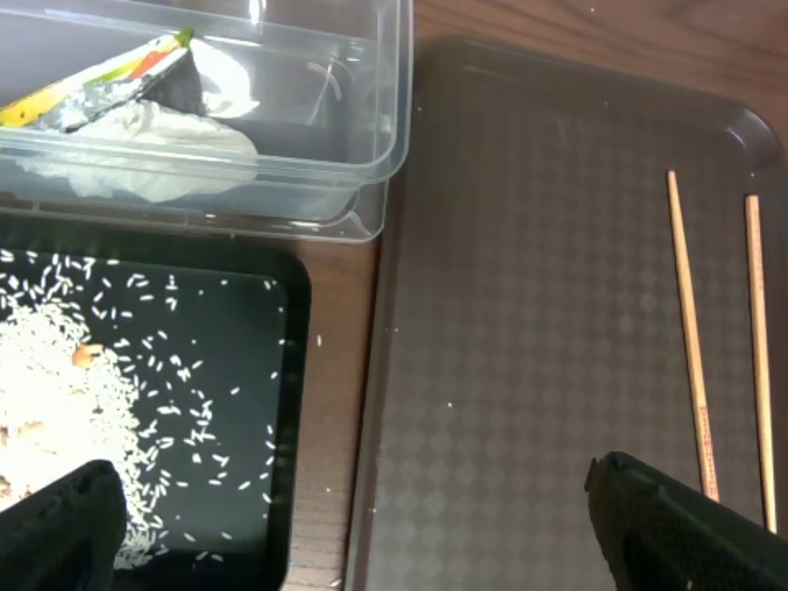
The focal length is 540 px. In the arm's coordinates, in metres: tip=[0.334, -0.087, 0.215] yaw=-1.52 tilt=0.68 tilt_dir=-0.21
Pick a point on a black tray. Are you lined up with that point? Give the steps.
Black tray: at (240, 325)
Where the gripper would land if lowered straight down: (271, 426)
Gap right in the image ≈ -0.020 m
Gap up in the image ≈ 0.057 m
Image right, in the arm's axes = (cos(yaw), sin(yaw)) = (cos(-1.52), sin(-1.52)) = (0.051, -0.999)
Image up, in the arm's axes = (-sin(yaw), cos(yaw)) = (0.999, 0.051)
Move = gap right * image right + gap up * image up = -0.020 * (0.051, -0.999) + 0.057 * (0.999, 0.051) = (0.056, 0.023) m
New position = tip + move = (0.334, -0.087) + (0.056, 0.023) = (0.390, -0.064) m
Distance to move = sqrt(0.056^2 + 0.023^2) = 0.061 m
Lined up (within 0.02 m)? 0.061 >= 0.02, so no
